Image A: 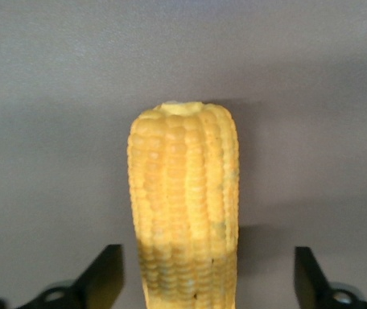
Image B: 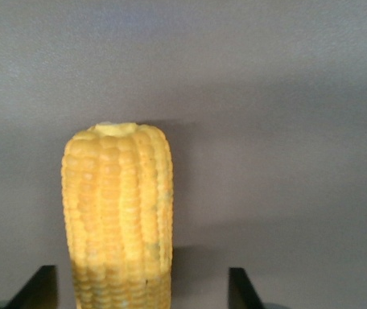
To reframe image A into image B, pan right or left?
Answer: right
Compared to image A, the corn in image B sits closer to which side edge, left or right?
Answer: left
